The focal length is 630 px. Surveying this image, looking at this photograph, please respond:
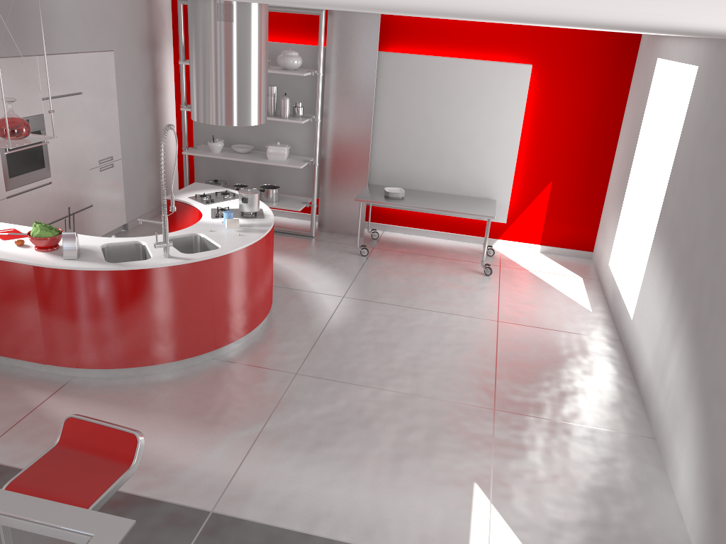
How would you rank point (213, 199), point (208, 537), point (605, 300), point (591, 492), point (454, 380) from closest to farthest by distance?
point (208, 537)
point (591, 492)
point (454, 380)
point (213, 199)
point (605, 300)

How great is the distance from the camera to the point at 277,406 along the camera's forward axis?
4400 millimetres

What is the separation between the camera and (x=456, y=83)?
706cm

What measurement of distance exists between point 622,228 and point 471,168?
1.81 meters

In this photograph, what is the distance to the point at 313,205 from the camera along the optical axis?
7.57 metres

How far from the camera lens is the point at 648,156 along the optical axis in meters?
6.25

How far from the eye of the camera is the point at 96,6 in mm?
6332

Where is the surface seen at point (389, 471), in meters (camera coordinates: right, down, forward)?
(0.16, 1.22, 3.85)

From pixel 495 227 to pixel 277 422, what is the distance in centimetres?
454

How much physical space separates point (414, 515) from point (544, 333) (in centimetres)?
274

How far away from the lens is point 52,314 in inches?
171

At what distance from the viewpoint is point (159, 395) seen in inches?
174

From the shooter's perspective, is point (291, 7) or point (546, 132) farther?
point (546, 132)

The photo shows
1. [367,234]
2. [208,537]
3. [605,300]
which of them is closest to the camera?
[208,537]

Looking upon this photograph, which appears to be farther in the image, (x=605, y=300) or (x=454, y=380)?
(x=605, y=300)

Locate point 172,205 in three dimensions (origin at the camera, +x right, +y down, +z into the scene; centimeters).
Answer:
(-135, -47, 445)

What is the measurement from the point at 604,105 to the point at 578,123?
32cm

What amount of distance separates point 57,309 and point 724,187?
173 inches

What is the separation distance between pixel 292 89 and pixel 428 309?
3.25m

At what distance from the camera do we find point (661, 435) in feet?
14.0

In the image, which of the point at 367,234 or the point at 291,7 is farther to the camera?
the point at 367,234

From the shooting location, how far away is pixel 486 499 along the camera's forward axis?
369cm

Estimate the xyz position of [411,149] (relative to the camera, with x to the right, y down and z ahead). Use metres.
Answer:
(0.57, -1.45, 7.43)
